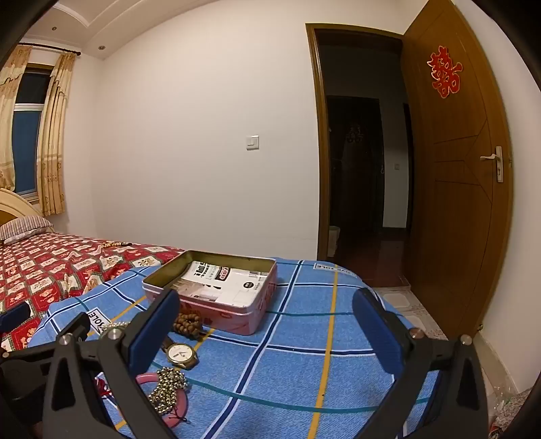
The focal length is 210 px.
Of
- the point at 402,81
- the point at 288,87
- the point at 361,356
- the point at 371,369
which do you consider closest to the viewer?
the point at 371,369

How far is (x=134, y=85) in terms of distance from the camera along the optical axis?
4.454ft

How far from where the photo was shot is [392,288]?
1420 millimetres

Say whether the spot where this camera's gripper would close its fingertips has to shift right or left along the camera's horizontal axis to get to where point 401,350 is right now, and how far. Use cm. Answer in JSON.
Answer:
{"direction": "right", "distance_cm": 4.9}

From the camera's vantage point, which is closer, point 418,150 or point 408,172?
point 418,150

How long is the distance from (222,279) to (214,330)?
0.14 metres

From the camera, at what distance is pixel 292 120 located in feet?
4.07

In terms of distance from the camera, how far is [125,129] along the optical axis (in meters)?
1.48

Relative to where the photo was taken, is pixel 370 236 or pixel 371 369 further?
pixel 370 236

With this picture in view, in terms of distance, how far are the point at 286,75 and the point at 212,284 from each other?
144.8cm

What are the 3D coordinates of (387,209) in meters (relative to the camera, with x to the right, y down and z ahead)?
(1.889, -0.317, 2.752)

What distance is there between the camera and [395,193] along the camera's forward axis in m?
2.66

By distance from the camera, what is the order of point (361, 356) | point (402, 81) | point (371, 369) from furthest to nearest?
point (402, 81) > point (361, 356) > point (371, 369)

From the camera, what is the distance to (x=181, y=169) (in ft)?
4.84

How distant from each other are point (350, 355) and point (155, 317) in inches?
8.63

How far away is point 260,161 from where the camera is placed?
4.446 feet

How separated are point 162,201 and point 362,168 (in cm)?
261.4

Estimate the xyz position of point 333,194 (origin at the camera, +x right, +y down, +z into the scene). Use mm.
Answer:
(1008, -519, 2841)

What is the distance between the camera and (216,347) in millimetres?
226

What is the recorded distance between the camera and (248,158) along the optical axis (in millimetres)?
1365

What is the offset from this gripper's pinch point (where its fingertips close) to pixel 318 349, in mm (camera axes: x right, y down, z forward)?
(64, 107, 84)

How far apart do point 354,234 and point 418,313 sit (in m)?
1.91

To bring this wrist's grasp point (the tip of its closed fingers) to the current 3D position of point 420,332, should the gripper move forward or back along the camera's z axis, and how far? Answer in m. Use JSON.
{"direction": "back", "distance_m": 0.072}

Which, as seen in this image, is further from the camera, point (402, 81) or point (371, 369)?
point (402, 81)

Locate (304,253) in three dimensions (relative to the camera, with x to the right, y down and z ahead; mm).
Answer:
(290, 164, 1462)

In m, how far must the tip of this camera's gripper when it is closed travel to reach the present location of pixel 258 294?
0.15

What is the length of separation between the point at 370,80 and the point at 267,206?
280.6 centimetres
